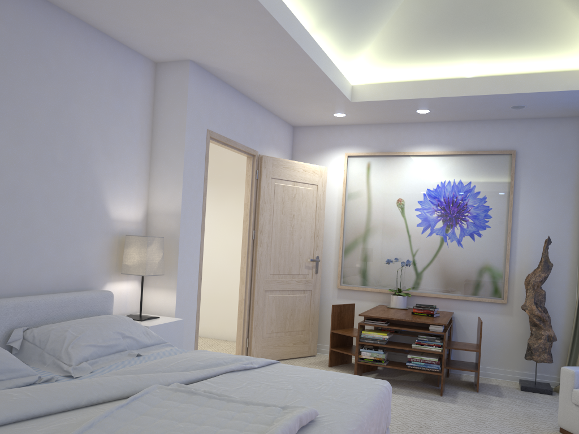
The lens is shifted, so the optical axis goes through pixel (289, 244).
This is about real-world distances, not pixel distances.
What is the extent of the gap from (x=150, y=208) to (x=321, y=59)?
1.70m

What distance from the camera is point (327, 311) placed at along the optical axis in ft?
17.9

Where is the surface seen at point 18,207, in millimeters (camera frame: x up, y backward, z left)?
(203, -2768, 1499)

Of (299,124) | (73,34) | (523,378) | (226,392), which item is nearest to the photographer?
(226,392)

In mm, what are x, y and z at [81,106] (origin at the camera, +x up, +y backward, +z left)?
(865, -3150, 1307)

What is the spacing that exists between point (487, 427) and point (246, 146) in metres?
3.02

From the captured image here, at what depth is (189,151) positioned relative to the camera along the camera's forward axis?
3.76 metres

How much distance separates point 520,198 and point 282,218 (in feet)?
7.49

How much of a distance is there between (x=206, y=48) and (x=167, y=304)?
1854 mm

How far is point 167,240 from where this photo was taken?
12.3 ft

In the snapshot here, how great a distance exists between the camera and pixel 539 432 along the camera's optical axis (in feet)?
11.2

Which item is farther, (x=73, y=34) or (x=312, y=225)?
(x=312, y=225)

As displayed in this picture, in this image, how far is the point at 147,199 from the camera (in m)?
3.80

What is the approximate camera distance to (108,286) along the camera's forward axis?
3463mm

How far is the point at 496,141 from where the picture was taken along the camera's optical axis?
15.9 feet

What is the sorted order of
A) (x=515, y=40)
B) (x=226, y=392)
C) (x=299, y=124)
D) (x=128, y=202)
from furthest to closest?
(x=299, y=124) → (x=515, y=40) → (x=128, y=202) → (x=226, y=392)

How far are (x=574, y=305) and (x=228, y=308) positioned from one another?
11.8ft

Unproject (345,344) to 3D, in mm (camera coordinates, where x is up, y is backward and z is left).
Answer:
(-1019, -5044, -561)

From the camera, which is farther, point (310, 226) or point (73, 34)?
point (310, 226)

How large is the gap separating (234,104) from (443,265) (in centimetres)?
255

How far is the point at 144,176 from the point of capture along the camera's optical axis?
3751 mm

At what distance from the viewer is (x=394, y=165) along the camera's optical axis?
521cm

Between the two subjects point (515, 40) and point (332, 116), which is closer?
point (515, 40)
